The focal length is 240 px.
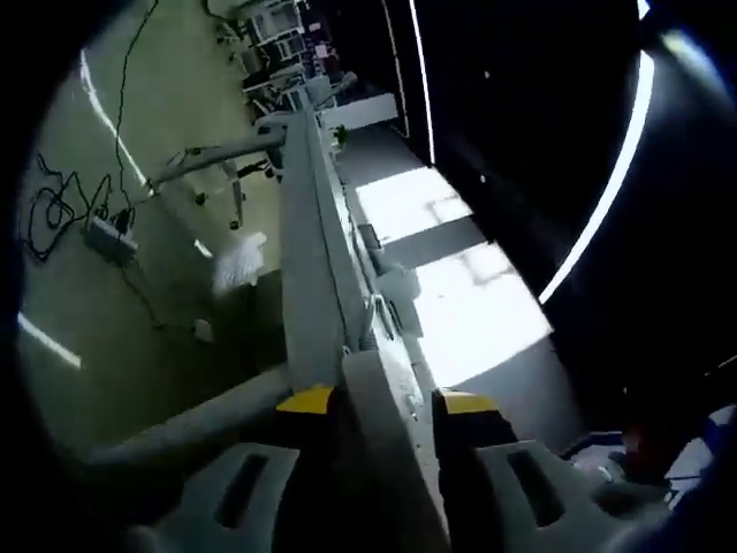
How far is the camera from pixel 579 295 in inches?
81.06

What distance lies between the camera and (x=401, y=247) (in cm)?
346.7

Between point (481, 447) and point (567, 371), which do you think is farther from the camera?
point (567, 371)

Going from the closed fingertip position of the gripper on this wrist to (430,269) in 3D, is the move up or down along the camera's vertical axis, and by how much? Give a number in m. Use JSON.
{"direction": "up", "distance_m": 0.177}

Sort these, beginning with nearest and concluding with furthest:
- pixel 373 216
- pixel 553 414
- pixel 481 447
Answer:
pixel 481 447, pixel 553 414, pixel 373 216

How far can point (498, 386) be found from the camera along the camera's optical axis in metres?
2.266

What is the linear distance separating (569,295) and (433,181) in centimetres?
310.3

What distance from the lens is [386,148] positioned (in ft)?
16.551

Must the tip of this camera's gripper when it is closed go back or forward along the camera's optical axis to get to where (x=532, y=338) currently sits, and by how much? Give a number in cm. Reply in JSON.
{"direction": "forward", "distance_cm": 232.6}

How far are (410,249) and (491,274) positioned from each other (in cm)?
118.5

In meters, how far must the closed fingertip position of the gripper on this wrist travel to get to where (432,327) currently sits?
2.784

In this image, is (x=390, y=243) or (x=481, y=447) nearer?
(x=481, y=447)

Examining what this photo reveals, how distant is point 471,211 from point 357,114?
352.4cm

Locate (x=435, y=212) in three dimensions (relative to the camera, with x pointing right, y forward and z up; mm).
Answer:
(861, 3780, 1071)

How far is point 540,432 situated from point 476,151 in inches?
152.23

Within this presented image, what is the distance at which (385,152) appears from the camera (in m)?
4.962

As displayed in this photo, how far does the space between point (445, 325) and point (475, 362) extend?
57.4 cm

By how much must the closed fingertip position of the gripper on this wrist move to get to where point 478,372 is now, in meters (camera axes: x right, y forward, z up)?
(1.063, 2.275, -0.996)

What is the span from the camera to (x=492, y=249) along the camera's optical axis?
320.7 cm

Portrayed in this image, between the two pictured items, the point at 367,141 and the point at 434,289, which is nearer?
the point at 434,289

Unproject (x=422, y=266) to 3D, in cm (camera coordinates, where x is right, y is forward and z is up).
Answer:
(53.1, 326.3, 15.9)

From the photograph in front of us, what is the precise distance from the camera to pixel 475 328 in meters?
2.677

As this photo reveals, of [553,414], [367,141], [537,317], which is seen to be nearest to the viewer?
[553,414]

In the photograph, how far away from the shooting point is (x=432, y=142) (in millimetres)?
4173

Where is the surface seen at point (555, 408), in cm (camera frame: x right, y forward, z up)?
(199.3, 195.7, -150.0)

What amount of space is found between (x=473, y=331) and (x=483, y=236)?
1454 mm

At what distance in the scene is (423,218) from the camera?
3.766 m
